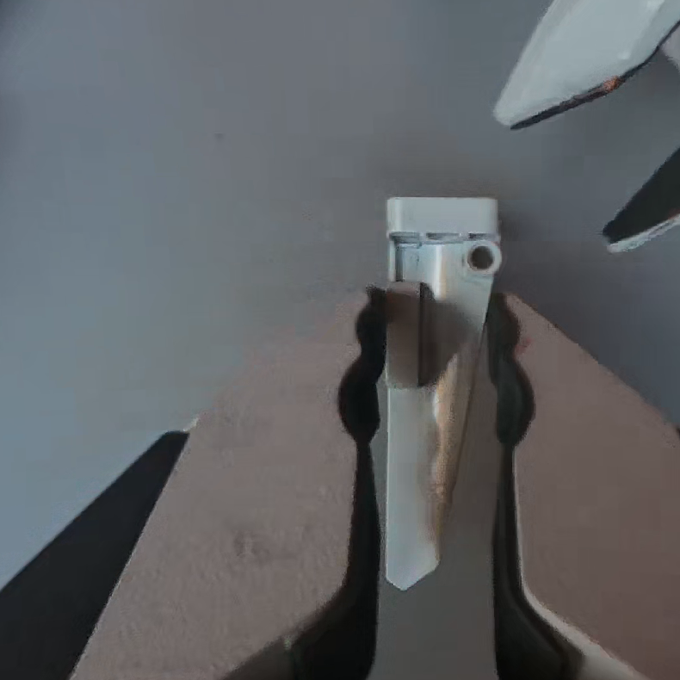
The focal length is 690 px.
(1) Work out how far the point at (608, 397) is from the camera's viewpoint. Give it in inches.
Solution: 3.8 in
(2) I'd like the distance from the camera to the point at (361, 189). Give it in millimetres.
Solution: 191 mm
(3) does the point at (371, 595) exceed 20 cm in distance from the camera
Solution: Nope
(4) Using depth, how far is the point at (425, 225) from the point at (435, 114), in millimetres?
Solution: 75 mm
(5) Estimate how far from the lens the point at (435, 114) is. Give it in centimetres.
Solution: 19.9 cm
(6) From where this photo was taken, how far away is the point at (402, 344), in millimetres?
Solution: 147 mm
